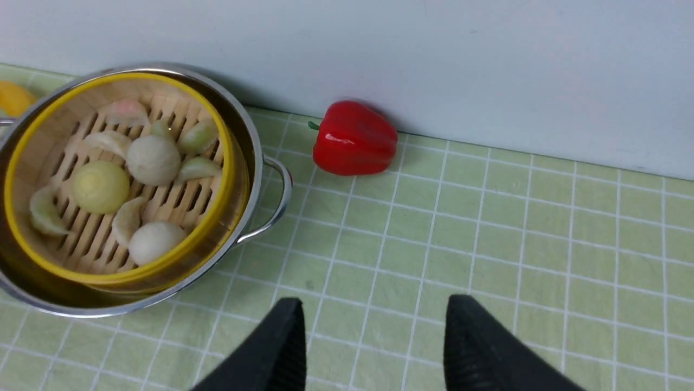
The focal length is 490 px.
Operator: Can you tell if the point at x=508, y=118 is more than 280 mm away from the camera?
Robot: Yep
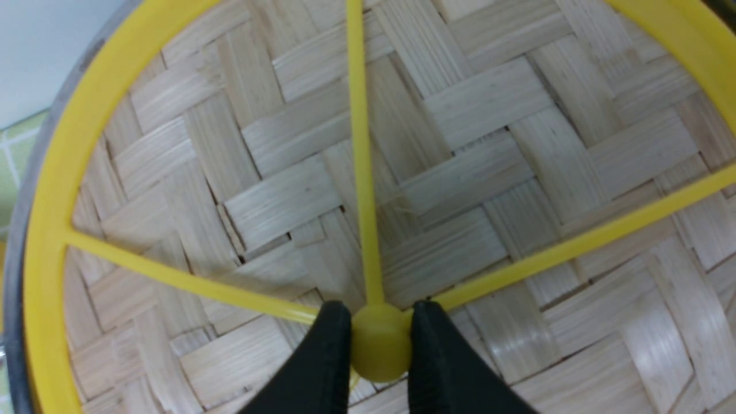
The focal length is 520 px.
Operator: Can you tell if the point at x=629, y=119 is more than 300 mm away from the camera?
Robot: Nope
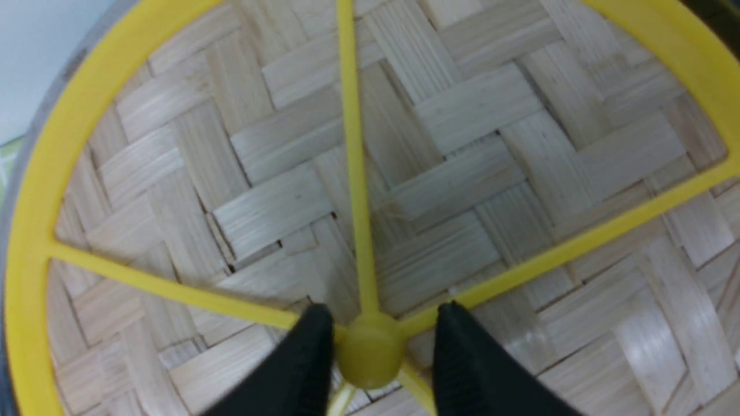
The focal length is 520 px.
Operator: Can you tell if the point at x=370, y=88 is more than 200 mm away from the camera?
Robot: Nope
